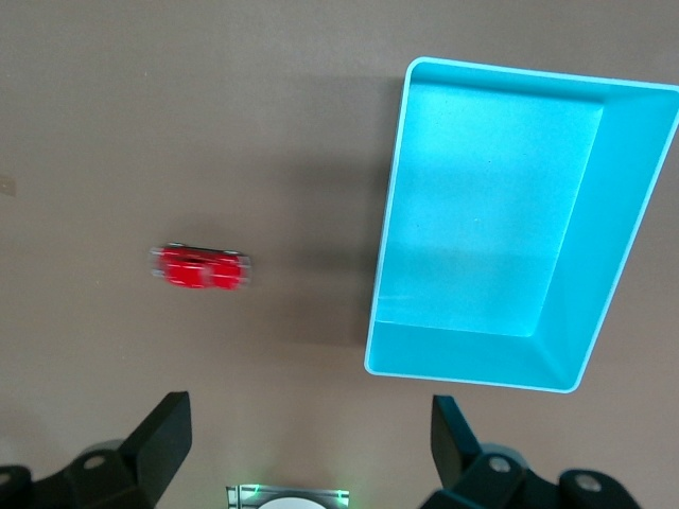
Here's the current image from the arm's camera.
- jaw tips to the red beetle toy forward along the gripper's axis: 339 mm
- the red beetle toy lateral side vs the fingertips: Left
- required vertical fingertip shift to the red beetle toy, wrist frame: Up: 9 mm
